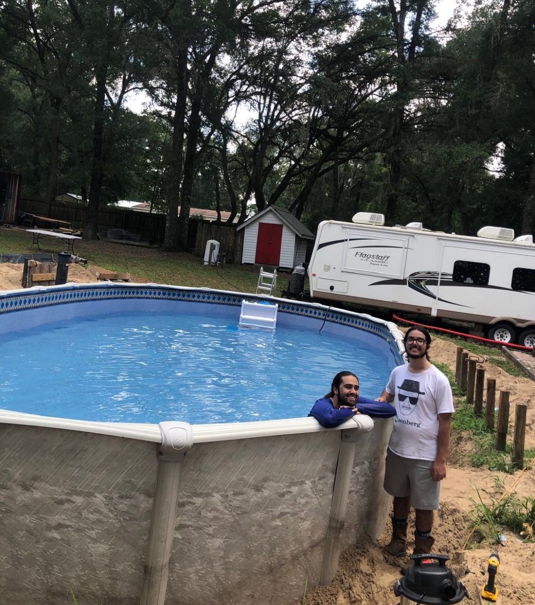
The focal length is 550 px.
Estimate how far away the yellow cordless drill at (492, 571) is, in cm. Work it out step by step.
Edge pixels: (492, 553), (489, 602)
Physical size ≈ 28.2 cm
Size in the image = √((492 - 489)² + (602 - 553)²) = 49 px
Distance from the camera = focal length · physical size / size in the image = 550 · 28.2 / 49 = 316.5 cm
